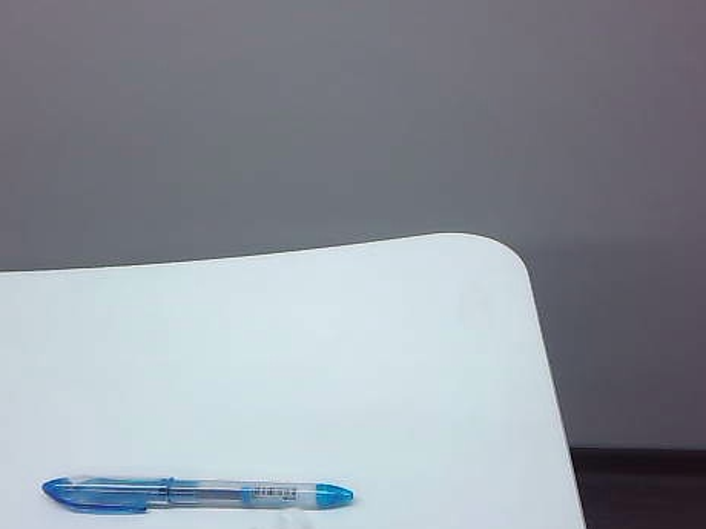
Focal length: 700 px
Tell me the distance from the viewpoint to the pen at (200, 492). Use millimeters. Approx. 330 millimeters.
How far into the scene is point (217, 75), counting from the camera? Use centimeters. Approx. 75.1 centimeters.
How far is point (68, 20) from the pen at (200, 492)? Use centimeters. Approx. 58.3 centimeters.
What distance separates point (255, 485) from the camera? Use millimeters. Approx. 331 millimeters.
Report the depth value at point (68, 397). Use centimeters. Approx. 38.8 centimeters.
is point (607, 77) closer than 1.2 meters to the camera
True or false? True.
